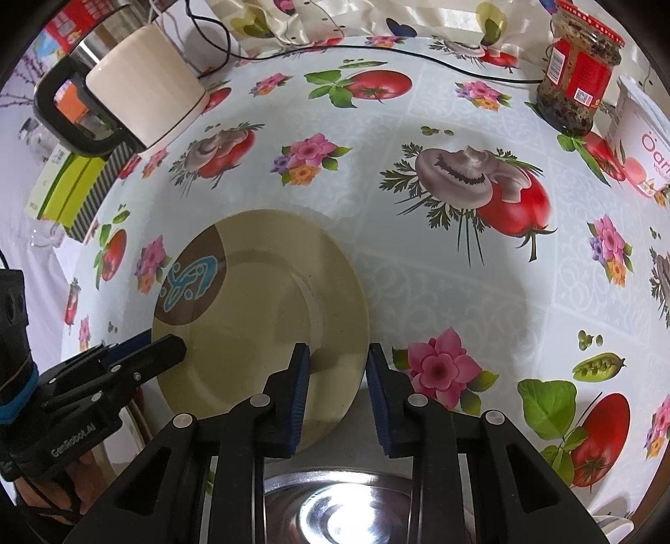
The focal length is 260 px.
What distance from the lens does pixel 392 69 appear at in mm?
196

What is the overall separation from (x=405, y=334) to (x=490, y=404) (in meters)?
0.06

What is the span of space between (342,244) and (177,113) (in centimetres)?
30.5

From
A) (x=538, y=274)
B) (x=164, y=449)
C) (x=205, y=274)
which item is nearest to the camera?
(x=164, y=449)

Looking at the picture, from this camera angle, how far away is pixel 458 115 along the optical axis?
0.524 ft

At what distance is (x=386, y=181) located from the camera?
156mm

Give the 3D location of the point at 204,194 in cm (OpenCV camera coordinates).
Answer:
(-11.4, -7.9, 19.8)

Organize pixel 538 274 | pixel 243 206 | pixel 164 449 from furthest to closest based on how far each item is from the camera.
pixel 243 206 > pixel 538 274 > pixel 164 449

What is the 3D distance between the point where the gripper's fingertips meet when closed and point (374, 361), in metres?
0.03

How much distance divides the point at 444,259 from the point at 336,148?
114 millimetres

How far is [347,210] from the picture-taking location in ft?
0.51

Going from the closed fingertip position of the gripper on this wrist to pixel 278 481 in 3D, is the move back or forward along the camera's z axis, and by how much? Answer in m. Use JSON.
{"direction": "back", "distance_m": 0.045}

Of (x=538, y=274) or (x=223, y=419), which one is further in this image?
(x=538, y=274)

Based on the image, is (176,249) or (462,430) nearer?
(462,430)

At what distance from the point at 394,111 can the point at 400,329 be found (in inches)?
6.86

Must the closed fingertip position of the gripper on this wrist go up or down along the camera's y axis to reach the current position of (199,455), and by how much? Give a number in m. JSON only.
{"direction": "down", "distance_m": 0.016}

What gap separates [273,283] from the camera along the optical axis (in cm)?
14.4

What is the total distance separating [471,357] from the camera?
115 mm

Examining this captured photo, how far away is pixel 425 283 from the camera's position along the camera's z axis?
0.434 ft

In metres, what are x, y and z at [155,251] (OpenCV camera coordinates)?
(-0.166, -0.031, 0.197)

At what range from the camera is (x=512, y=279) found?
0.12 metres

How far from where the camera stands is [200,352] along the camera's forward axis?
0.15 m

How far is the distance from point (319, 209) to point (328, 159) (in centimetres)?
4.4

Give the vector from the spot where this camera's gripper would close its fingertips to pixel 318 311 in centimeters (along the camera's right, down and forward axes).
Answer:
(-0.9, -2.3, 0.2)

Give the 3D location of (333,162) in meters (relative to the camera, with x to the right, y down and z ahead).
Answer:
(-0.001, -0.088, 0.171)

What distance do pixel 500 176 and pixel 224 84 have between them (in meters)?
0.40

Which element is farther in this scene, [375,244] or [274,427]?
[375,244]
